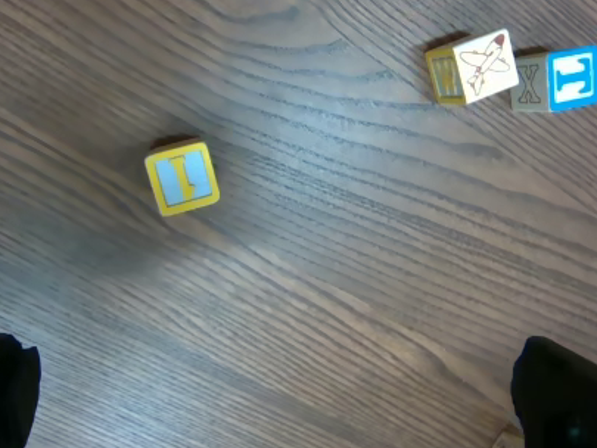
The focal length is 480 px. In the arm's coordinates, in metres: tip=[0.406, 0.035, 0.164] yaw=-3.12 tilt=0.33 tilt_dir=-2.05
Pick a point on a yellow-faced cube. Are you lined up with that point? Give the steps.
Yellow-faced cube: pixel (179, 165)
Where the gripper would land: (206, 204)
Error right in the picture ~ -0.014 m
Error up in the picture ~ 0.025 m
Picture right, in the arm's axes = (cos(yaw), sin(yaw)) = (cos(-3.12), sin(-3.12)) = (-1.000, -0.022)
Picture up, in the arm's axes = (-sin(yaw), cos(yaw)) = (0.022, -1.000)
Move = error right * picture right + error up * picture up = -0.014 * (-1.000, -0.022) + 0.025 * (0.022, -1.000) = (0.015, -0.025) m
Target = tip + move = (0.406, 0.035) + (0.015, -0.025) = (0.421, 0.010) m
Length of the move = sqrt(0.015**2 + (-0.025)**2) = 0.029 m
Lined up (within 0.02 m)? 0.029 >= 0.02, so no
